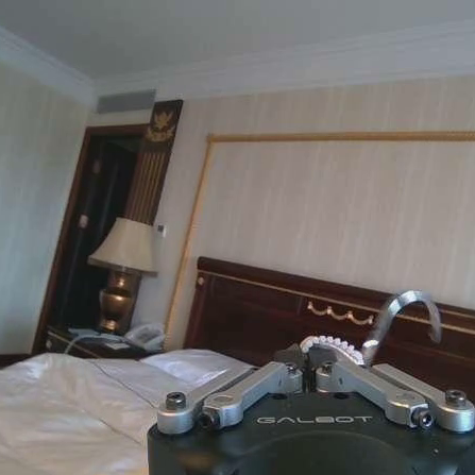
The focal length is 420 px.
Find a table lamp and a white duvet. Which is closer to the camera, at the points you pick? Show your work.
Table lamp: at (124, 252), depth ≈ 257.4 cm
White duvet: at (45, 433), depth ≈ 113.2 cm
Compare the depths: 113.2 < 257.4
Closer to the camera: white duvet
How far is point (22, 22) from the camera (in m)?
2.852
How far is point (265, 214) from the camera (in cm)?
244.2
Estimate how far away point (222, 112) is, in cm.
277.7
